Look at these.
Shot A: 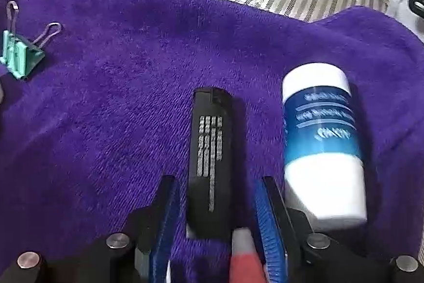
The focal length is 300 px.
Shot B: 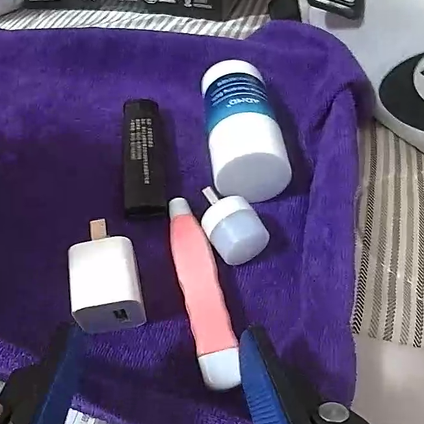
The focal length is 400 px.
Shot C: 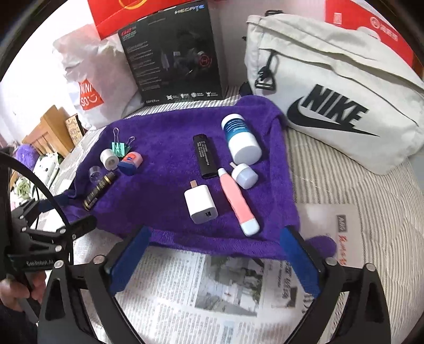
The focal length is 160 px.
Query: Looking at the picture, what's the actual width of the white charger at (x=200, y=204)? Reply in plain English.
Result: 2.6 cm
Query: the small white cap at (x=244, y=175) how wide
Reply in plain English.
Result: Just about 2.9 cm.
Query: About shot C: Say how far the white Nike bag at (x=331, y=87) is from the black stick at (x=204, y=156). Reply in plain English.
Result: Roughly 20.1 cm in a straight line.
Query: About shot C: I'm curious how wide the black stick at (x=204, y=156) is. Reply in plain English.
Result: Close to 2.2 cm.
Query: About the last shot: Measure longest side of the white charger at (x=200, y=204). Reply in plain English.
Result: close to 4.7 cm
